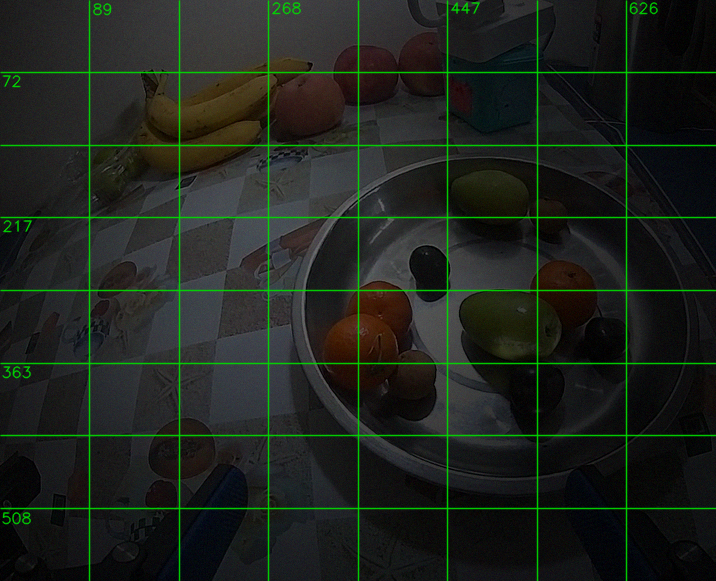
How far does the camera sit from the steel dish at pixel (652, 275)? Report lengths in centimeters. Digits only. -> 20.2
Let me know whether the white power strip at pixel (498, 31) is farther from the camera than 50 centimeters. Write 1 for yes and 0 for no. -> 0
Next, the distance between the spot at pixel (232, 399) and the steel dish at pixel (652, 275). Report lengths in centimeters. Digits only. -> 27.8
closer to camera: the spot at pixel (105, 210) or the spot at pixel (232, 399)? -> spot at pixel (232, 399)
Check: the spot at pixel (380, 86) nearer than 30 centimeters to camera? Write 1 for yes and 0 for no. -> 0
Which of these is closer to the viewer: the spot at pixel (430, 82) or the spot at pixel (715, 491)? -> spot at pixel (715, 491)
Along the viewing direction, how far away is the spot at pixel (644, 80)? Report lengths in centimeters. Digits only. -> 31.1
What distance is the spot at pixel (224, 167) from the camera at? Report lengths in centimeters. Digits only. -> 40.7
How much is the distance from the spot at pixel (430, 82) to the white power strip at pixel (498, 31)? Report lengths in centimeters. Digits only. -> 14.4
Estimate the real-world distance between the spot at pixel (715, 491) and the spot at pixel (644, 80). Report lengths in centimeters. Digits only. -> 41.1
